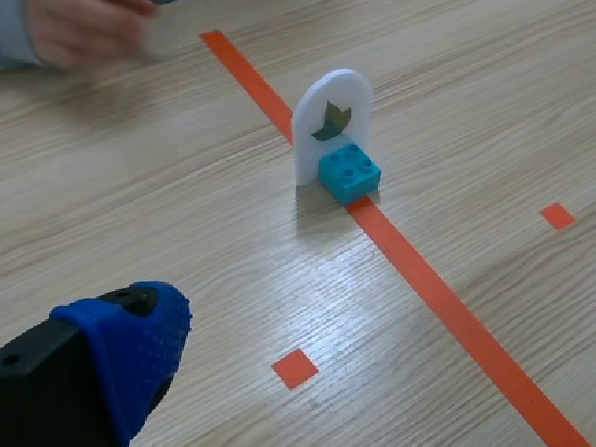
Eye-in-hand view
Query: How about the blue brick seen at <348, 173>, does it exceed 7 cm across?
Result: no
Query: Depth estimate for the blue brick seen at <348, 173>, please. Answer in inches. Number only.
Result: 14.2
